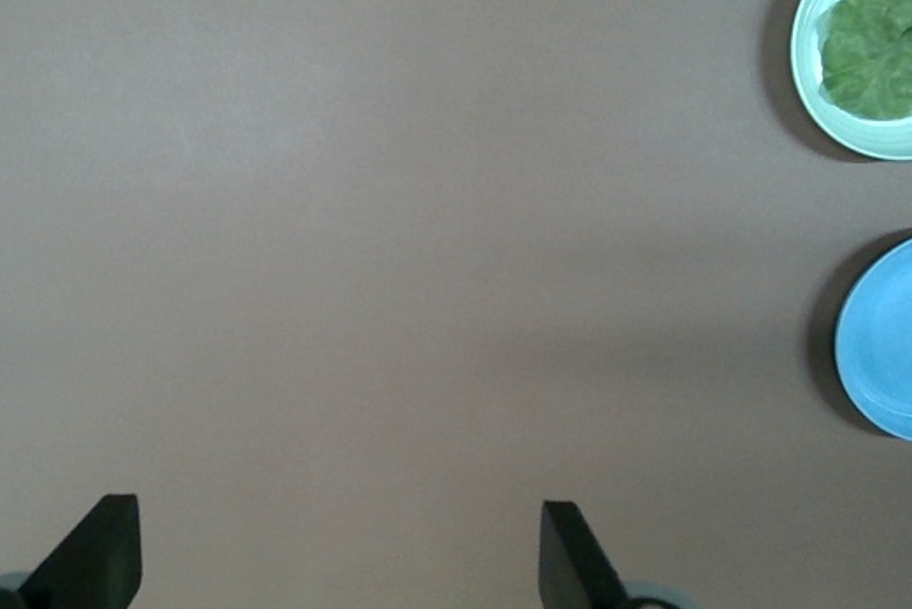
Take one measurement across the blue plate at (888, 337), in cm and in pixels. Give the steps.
Real size ≈ 16.2 cm
Edges: (887, 253), (887, 430)
Size in pixels = 430 - 253 = 177 px
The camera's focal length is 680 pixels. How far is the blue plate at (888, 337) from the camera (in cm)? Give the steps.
Depth = focal length * real size / size in pixels = 680 * 16.2 / 177 = 62.2 cm
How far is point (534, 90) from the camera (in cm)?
60.2
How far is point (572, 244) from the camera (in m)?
0.62
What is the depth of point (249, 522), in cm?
69.1
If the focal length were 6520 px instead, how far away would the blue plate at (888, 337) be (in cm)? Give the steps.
Depth = focal length * real size / size in pixels = 6520 * 16.2 / 177 = 596.7 cm
